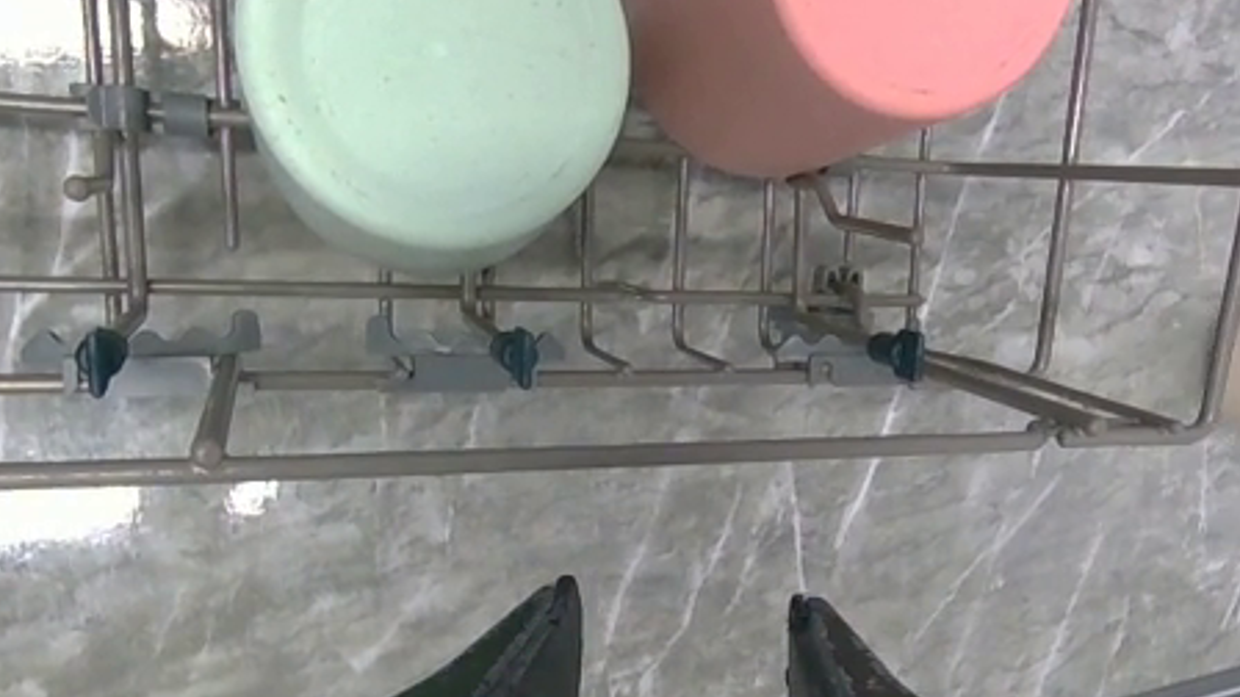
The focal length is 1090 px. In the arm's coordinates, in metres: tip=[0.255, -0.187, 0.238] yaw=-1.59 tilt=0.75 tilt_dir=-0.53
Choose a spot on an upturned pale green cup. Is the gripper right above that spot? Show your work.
Upturned pale green cup: pixel (424, 51)
Where the gripper would land: (421, 380)
Error right in the picture ~ -0.023 m
Error up in the picture ~ 0.078 m
Picture right, in the arm's axes = (cos(yaw), sin(yaw)) = (cos(-1.59), sin(-1.59)) = (-0.019, -1.000)
Picture up, in the arm's axes = (-sin(yaw), cos(yaw)) = (1.000, -0.019)
Move = error right * picture right + error up * picture up = -0.023 * (-0.019, -1.000) + 0.078 * (1.000, -0.019) = (0.078, 0.022) m
New position = tip + move = (0.255, -0.187) + (0.078, 0.022) = (0.333, -0.165) m
Length of the move = sqrt(0.078**2 + 0.022**2) = 0.081 m
Lined up (within 0.02 m)? 0.081 >= 0.02, so no
